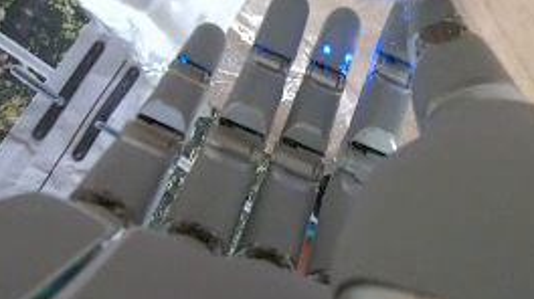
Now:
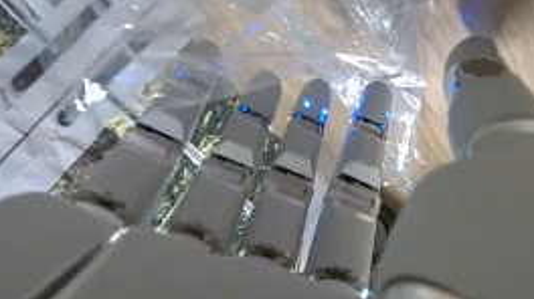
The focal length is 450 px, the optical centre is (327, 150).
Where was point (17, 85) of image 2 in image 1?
[36, 136]
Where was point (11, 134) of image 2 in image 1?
[38, 174]
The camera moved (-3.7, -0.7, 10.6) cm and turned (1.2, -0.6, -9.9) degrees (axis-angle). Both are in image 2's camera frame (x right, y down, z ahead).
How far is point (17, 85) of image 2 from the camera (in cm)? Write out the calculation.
Match in image 1: (36, 136)
Lens distortion: small
Without the rotation = (36, 136) rotated by (-1.2, 0.6, 9.9) degrees = (49, 96)
Shift in x = 49 - 17 = 32 px
Pixels from centre = 49 - 327 = -278 px
Depth = (focal length * move right - pixels from centre * move ahead) / shift = (450 * (-3.7) - (-278) * 10.6) / 32 = (-1665 - (-2946.8)) / 32 = 1281.8 / 32 = 40.1 cm
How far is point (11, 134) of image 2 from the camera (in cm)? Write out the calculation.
Match in image 1: (38, 174)
Lens distortion: small
Without the rotation = (38, 174) rotated by (-1.2, 0.6, 9.9) degrees = (44, 134)
Shift in x = 44 - 11 = 33 px
Pixels from centre = 44 - 327 = -283 px
Depth = (focal length * move right - pixels from centre * move ahead) / shift = (450 * (-3.7) - (-283) * 10.6) / 33 = (-1665 - (-2999.8)) / 33 = 1334.8 / 33 = 40.4 cm
